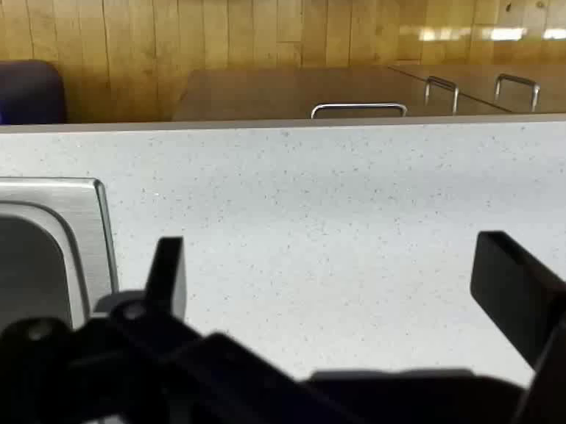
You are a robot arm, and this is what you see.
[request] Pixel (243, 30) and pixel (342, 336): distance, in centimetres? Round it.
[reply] 93 cm
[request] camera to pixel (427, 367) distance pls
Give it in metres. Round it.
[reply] Estimated at 0.61 m.
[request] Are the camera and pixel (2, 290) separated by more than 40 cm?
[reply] Yes.
